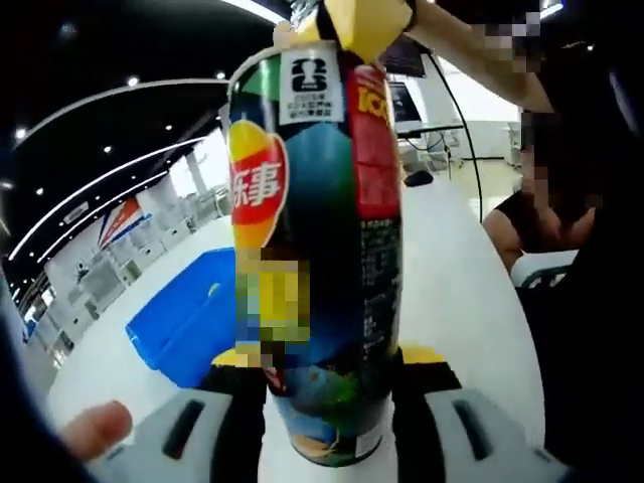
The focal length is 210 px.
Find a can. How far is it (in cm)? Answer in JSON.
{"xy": [316, 171], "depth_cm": 5.3}
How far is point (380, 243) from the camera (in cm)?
6.2
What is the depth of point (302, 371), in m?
0.063
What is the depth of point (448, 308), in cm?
19.5
